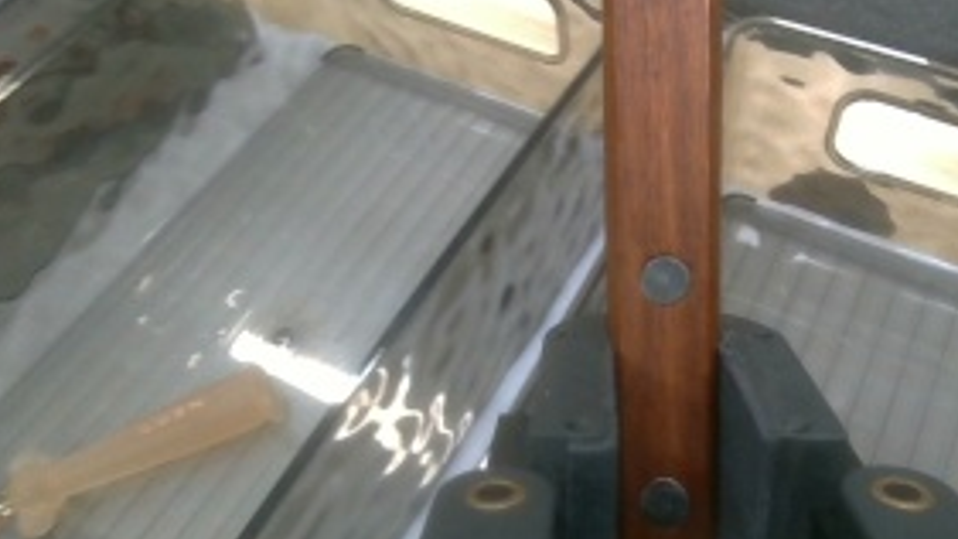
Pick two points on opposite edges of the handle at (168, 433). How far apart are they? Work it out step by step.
Physical size ≈ 8.2 cm
Opposite edges: (15, 508), (270, 385)
Apparent size = √((270 - 15)² + (508 - 385)²) = 283 px
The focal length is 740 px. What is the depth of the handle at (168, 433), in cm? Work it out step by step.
Depth = focal length × physical size / apparent size = 740 × 8.2 / 283 = 21.4 cm
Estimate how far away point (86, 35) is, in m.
0.250
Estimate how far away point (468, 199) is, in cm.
27.9
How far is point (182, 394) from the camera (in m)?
0.244
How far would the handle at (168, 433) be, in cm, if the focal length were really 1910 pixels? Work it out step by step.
Depth = focal length × physical size / apparent size = 1910 × 8.2 / 283 = 55.3 cm
